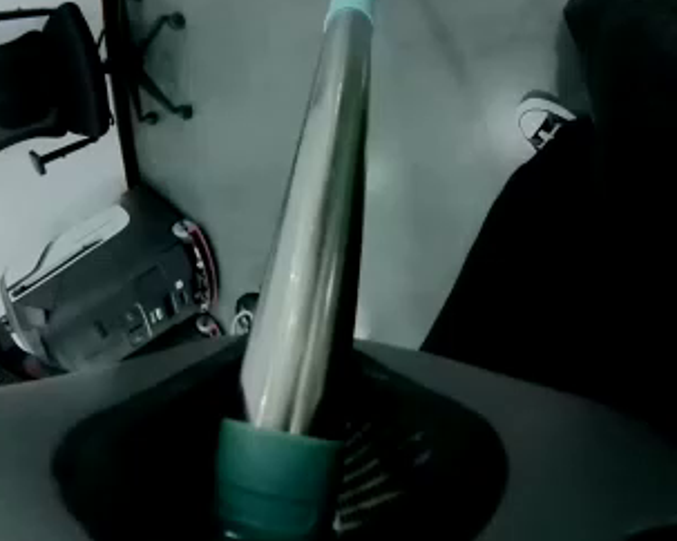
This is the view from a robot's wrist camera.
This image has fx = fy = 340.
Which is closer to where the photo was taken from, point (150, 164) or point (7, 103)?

point (7, 103)

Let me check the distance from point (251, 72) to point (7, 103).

1.10 meters

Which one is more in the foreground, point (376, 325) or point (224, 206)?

point (376, 325)

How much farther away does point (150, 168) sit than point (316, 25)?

1.01 meters

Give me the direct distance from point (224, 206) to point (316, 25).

0.95 meters

